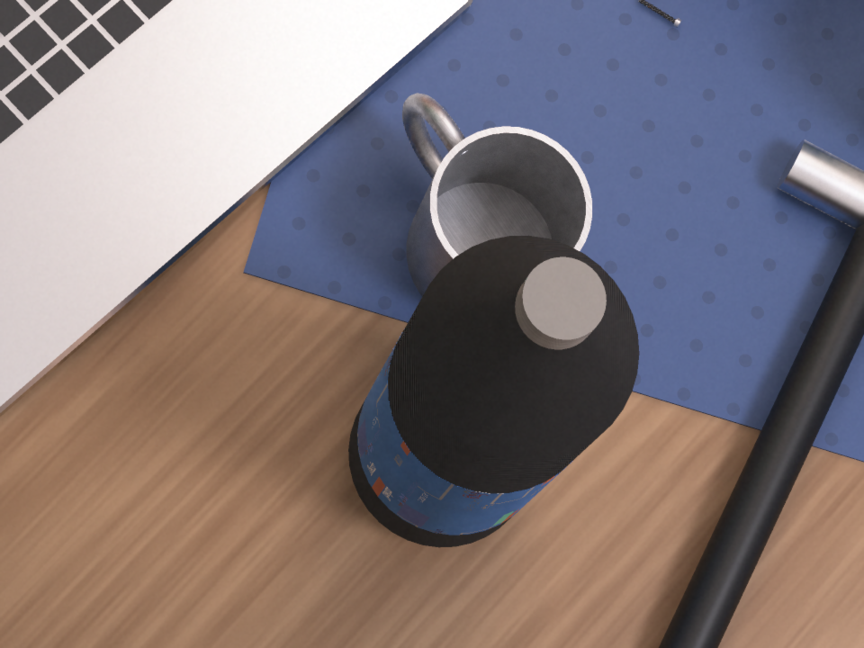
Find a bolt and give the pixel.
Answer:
(662,13)

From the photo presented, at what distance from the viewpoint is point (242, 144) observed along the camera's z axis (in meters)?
1.202

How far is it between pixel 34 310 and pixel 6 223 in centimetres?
4.3

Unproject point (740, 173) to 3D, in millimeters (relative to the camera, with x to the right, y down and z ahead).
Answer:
(151, -74, 1245)

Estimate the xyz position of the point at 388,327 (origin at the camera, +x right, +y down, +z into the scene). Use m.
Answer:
(-0.021, 0.001, 1.205)

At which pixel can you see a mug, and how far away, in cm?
[489,189], 122.2 cm

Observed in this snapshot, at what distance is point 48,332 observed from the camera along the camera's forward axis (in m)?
1.169

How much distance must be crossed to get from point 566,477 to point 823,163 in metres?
0.196

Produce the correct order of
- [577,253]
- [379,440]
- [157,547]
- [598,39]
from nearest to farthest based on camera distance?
[577,253], [379,440], [157,547], [598,39]

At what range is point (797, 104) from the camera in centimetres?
125.7

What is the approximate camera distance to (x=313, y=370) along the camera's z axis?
47.07 inches

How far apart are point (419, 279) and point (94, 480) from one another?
0.584 ft

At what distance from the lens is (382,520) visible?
1.176 meters

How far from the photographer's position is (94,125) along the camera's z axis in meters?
1.194

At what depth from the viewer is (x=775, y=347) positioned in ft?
4.027

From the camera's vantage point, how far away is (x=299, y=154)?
1.208m

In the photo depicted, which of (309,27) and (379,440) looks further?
(309,27)

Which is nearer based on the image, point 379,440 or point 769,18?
point 379,440

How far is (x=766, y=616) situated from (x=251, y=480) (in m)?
0.251
